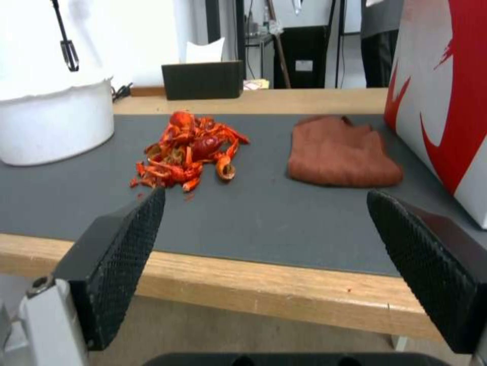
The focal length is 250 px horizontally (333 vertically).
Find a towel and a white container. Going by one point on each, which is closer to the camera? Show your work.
Towel: pixel (334, 151), depth ≈ 39.7 cm
White container: pixel (46, 127), depth ≈ 45.2 cm
Comparison: 39.7 < 45.2
Closer: towel
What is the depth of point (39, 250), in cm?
28.9
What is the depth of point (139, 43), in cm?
94.9
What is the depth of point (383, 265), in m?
0.250
